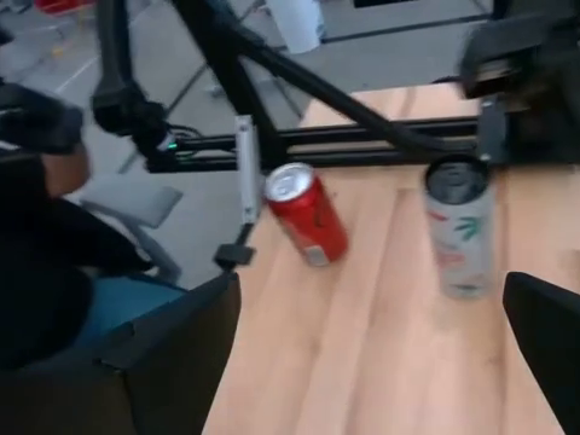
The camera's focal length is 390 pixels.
[request] how far do I still have to push forward to be even with the red can at x=296, y=195
(Unit: centimeters) Return JSON.
[reply] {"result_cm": 29.2}
[request] Should you shift left or right to be lined up with the red can at x=296, y=195? Return JSON.
[reply] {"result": "left"}
